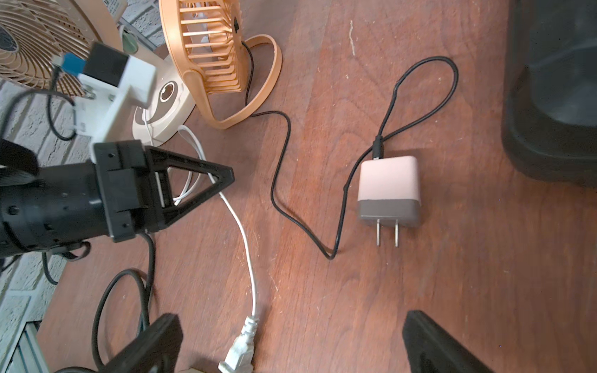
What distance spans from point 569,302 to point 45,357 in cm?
73.7

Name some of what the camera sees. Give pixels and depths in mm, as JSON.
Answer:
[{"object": "plug", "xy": [236, 364], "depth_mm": 197}]

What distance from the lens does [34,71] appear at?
13.32 inches

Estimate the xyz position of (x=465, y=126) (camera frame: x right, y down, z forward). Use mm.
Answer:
(122, -41, 177)

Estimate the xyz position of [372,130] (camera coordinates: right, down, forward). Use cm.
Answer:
(6.7, -4.7, 21.7)

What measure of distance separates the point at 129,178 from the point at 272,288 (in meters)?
0.154

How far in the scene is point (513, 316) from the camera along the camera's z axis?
0.133 meters

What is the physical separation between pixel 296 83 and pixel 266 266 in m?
0.203

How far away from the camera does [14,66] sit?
1.094ft

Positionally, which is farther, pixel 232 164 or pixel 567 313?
pixel 232 164

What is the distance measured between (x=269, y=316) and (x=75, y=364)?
40.1 centimetres

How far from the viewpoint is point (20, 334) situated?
0.495 metres

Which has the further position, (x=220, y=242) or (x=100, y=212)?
(x=220, y=242)

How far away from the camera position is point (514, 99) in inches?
4.76

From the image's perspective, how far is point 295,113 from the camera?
0.277 meters

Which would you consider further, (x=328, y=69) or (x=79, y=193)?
(x=328, y=69)

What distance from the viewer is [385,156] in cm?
20.2

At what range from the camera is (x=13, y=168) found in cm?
17.0
